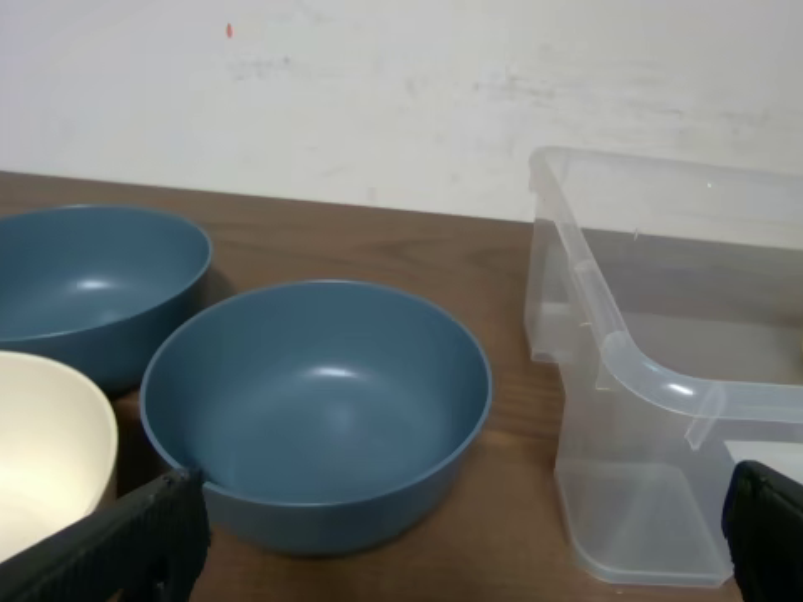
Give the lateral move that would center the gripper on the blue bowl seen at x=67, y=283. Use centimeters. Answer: 28.6 centimetres left
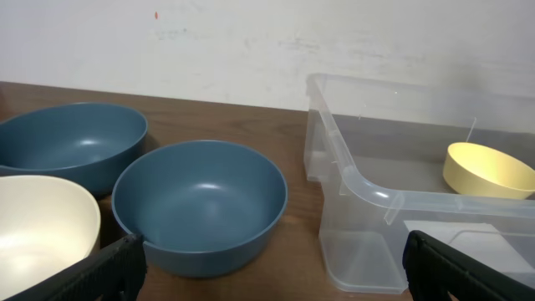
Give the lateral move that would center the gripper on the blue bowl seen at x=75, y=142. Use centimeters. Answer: 28.6 centimetres left
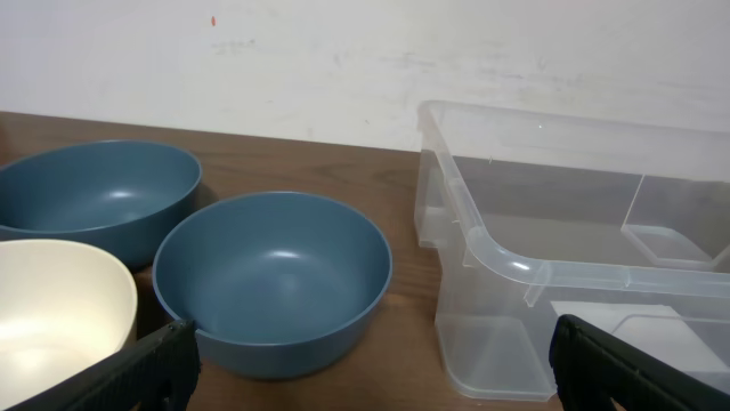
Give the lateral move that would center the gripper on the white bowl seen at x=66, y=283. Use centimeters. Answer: 21.0 centimetres left
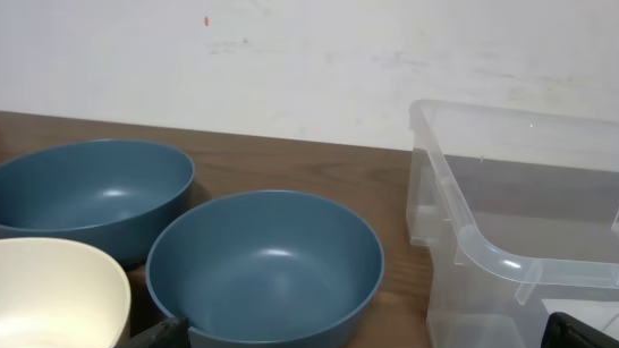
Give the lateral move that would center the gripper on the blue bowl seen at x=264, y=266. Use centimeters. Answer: 8.9 centimetres left
